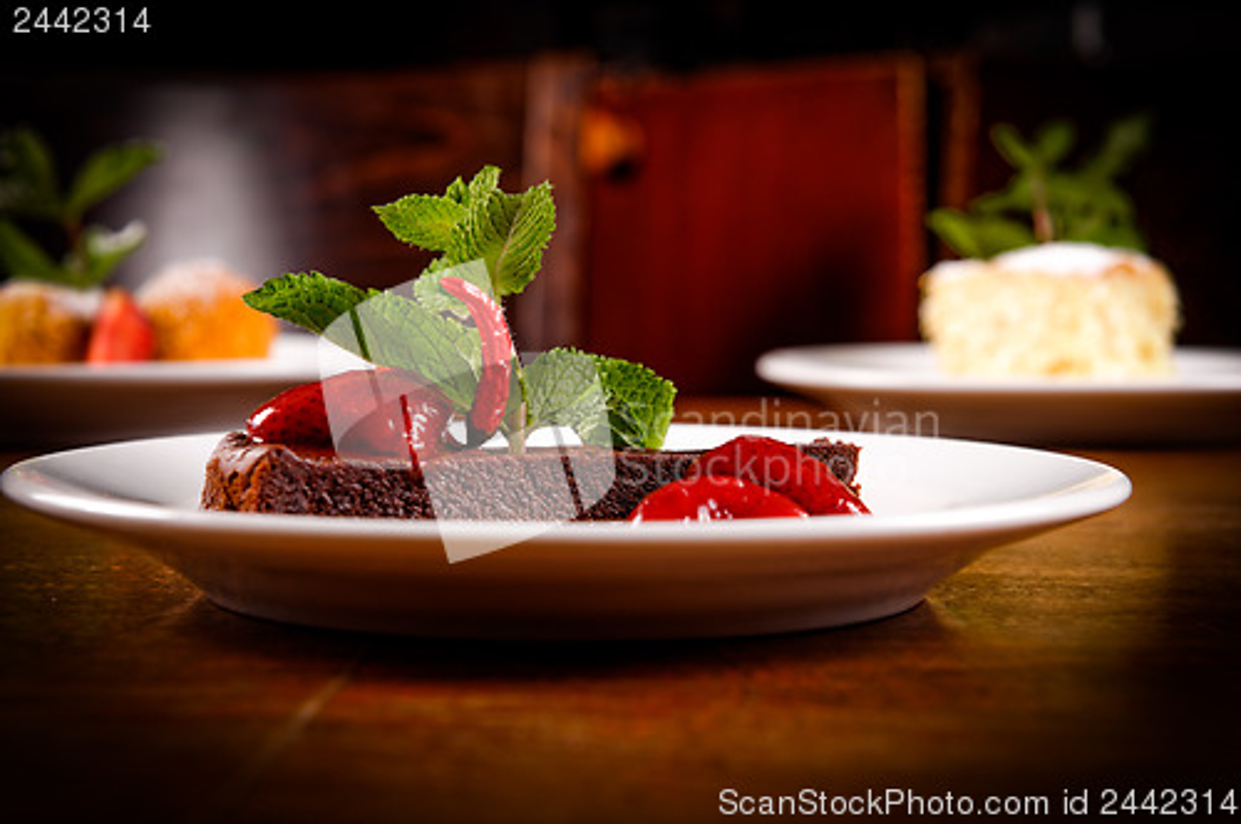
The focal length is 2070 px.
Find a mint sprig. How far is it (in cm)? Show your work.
Location: (450, 336)
Opposite edges: (286, 276), (668, 415)
Size in the image = √((668 - 286)² + (415 - 276)²) = 407 px
True size ≈ 7.2 cm
Distance = focal length · true size / size in the image = 2070 · 7.2 / 407 = 36.6 cm
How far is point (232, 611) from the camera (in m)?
0.316
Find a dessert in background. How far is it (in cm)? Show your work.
Location: (1051, 269)
Opposite edges: (1008, 376), (1123, 120)
Size in the image = √((1123 - 1008)² + (376 - 120)²) = 281 px
True size ≈ 9.3 cm
Distance = focal length · true size / size in the image = 2070 · 9.3 / 281 = 68.5 cm
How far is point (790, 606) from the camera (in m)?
0.300
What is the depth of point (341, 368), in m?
0.359
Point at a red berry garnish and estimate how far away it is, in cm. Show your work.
Location: (713, 502)
Opposite edges: (634, 510), (800, 507)
Size in the image = √((800 - 634)² + (510 - 507)²) = 166 px
True size ≈ 2.6 cm
Distance = focal length · true size / size in the image = 2070 · 2.6 / 166 = 32.4 cm
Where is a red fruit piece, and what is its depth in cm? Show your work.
Location: (356, 415)
Opposite edges: (246, 423), (450, 413)
Size in the image = √((450 - 246)² + (423 - 413)²) = 204 px
True size ≈ 3.5 cm
Distance = focal length · true size / size in the image = 2070 · 3.5 / 204 = 35.5 cm
